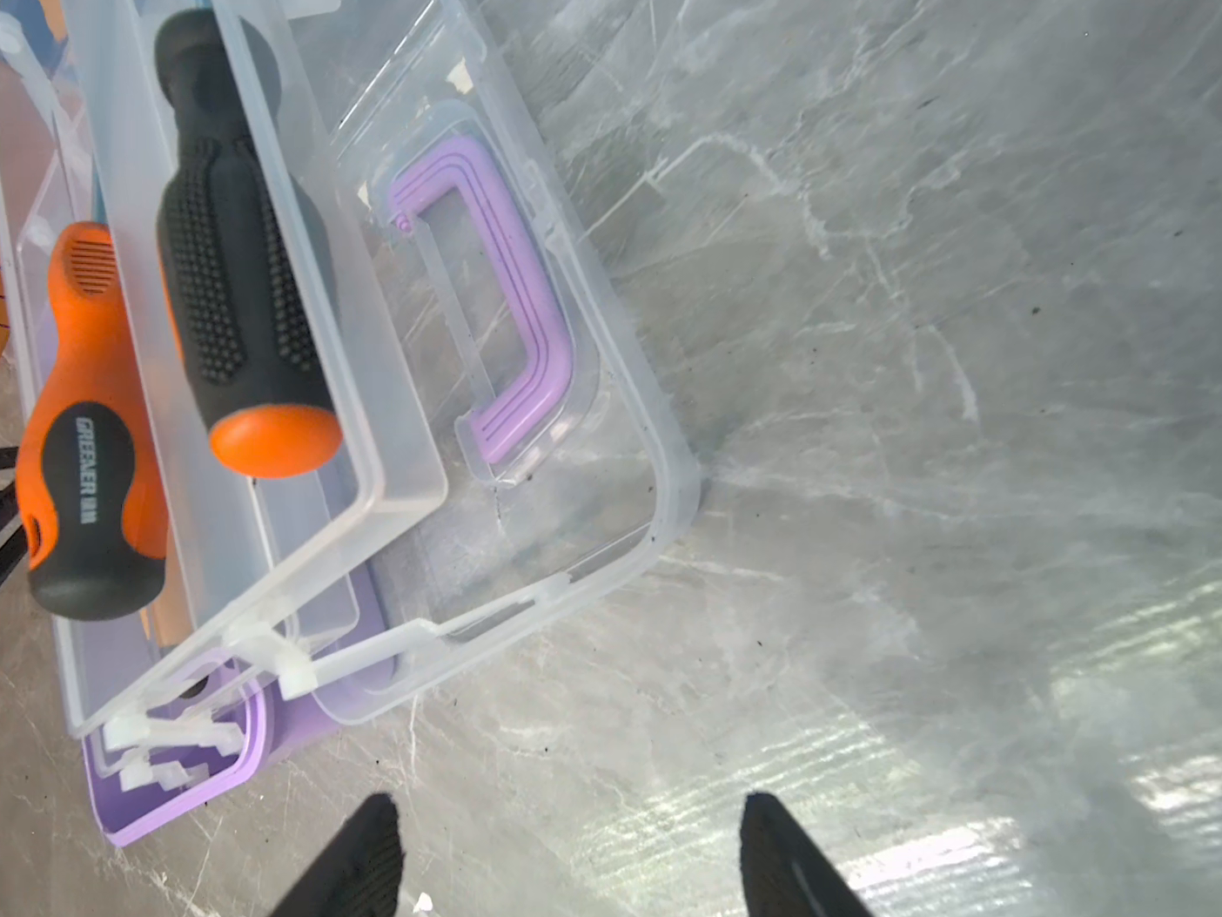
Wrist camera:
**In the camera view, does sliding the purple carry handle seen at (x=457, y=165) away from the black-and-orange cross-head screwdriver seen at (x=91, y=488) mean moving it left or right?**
Right.

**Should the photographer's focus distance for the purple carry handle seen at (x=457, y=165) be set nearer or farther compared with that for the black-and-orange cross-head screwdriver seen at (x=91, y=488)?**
Farther.

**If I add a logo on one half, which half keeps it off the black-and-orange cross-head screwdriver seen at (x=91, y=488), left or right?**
Right.

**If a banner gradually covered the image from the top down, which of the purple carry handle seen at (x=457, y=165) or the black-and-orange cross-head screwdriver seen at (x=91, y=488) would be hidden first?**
The purple carry handle.

